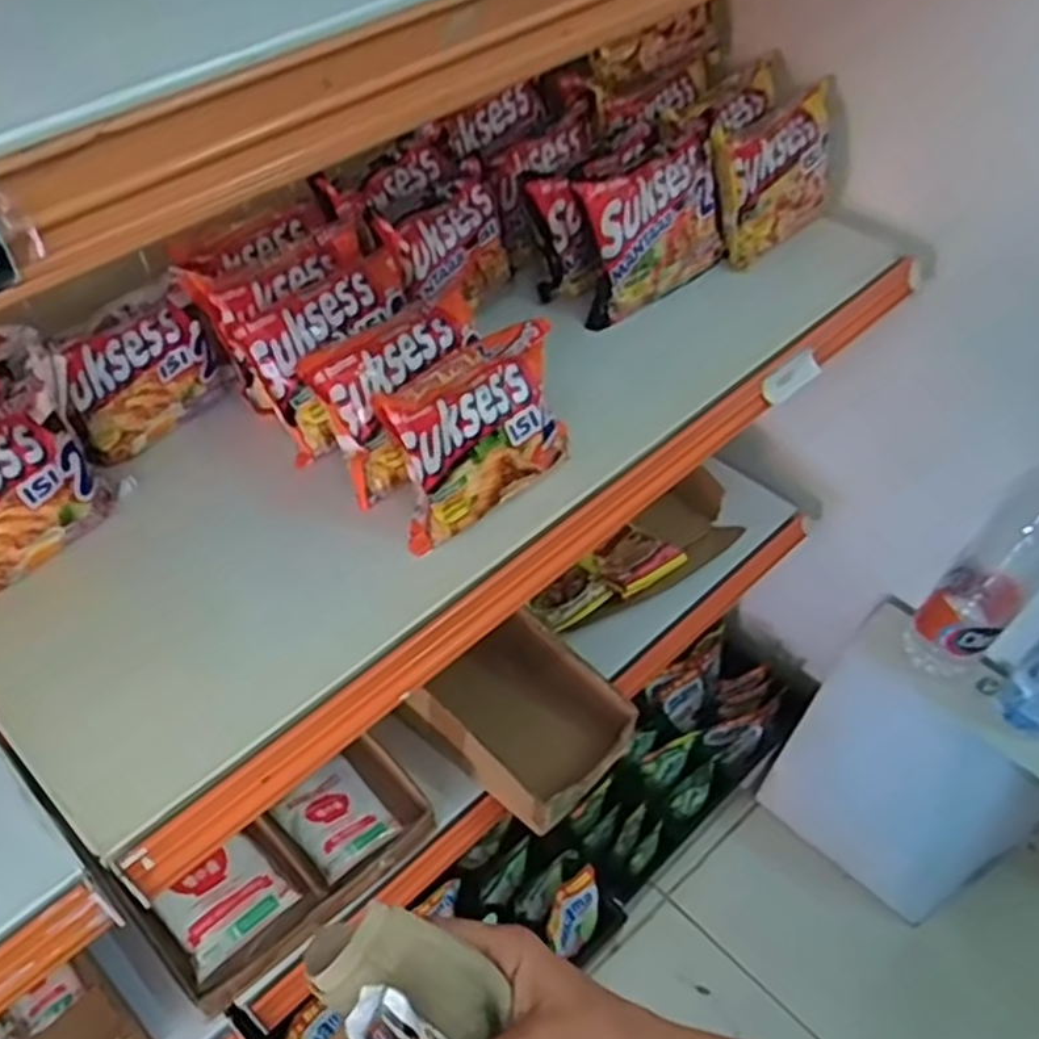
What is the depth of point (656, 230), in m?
0.77
